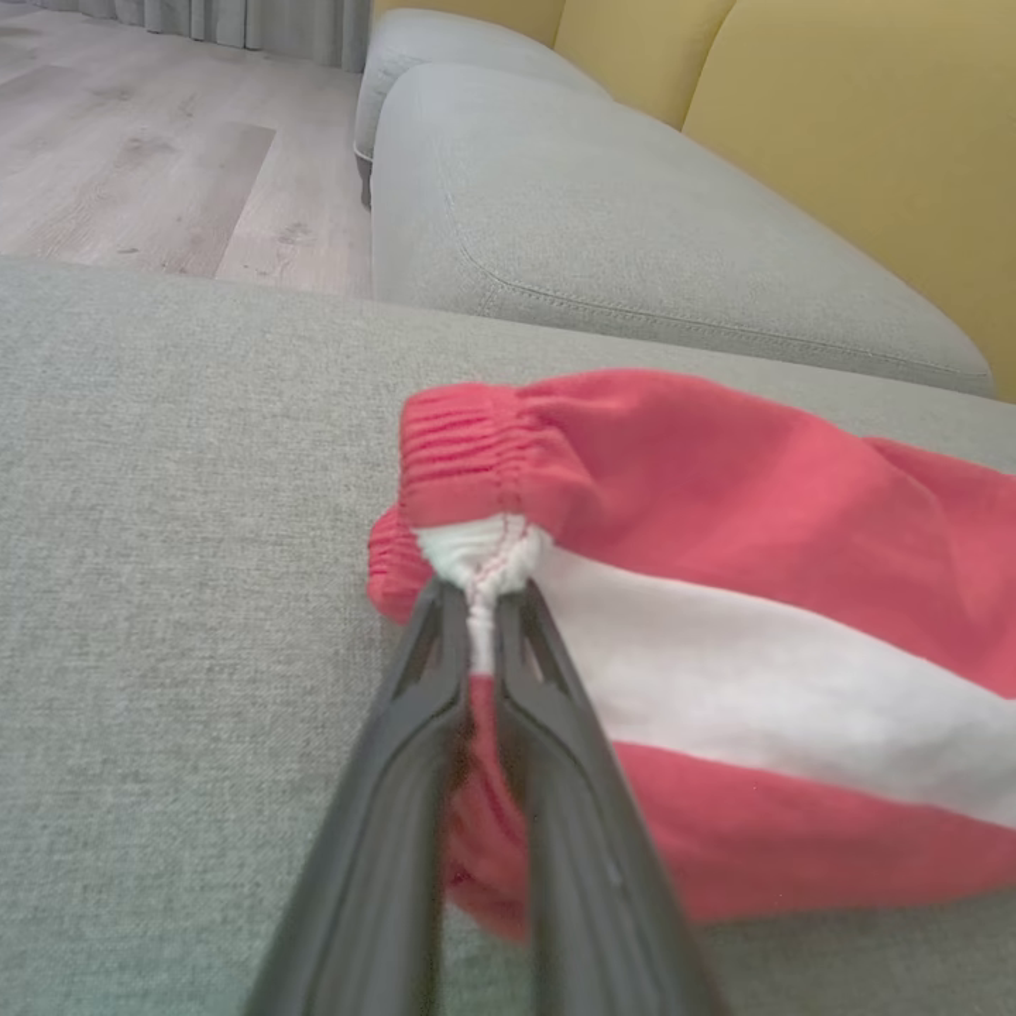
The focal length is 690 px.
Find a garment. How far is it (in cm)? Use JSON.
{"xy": [937, 689], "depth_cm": 11.3}
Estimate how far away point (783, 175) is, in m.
1.073
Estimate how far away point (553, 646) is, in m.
0.089
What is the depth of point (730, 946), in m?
0.132
